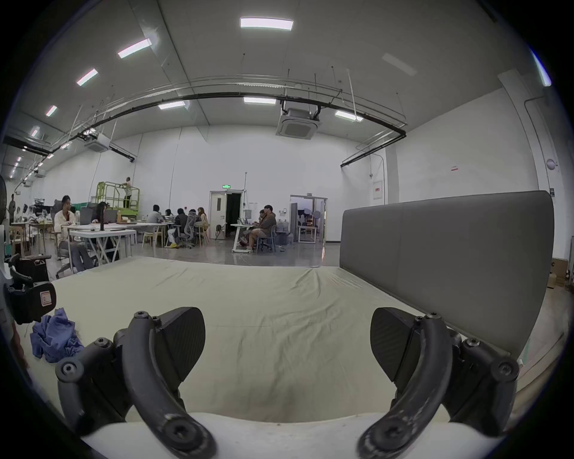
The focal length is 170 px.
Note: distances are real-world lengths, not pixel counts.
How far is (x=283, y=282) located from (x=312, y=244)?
6.057 metres

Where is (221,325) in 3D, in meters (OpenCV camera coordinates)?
(-0.228, 0.338, 0.508)

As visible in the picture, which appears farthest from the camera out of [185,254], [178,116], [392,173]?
[392,173]

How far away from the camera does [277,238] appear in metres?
6.139

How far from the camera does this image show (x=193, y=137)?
6276 millimetres

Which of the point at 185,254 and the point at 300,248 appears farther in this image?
the point at 300,248

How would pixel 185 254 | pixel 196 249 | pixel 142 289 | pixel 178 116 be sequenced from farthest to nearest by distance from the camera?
pixel 178 116
pixel 196 249
pixel 185 254
pixel 142 289

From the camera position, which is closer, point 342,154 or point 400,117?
point 400,117

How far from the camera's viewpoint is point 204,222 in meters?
5.213

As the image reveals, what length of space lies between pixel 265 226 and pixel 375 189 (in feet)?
20.110

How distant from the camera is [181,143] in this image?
6176mm

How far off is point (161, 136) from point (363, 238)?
9.389 metres

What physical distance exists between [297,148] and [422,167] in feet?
18.213

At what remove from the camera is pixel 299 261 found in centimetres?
391.4

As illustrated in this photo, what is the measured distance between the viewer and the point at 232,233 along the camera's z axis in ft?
23.981

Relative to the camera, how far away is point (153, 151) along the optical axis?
5.890 m

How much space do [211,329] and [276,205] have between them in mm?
6781

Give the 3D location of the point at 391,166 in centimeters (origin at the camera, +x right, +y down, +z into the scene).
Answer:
(484.8, -295.2, 661.5)

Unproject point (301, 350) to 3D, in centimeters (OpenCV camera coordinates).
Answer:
(4.2, 35.7, 41.7)

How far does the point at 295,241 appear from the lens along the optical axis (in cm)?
737.0

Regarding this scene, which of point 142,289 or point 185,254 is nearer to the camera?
point 142,289

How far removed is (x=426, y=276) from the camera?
1.797 feet

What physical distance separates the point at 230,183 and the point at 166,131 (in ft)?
14.843
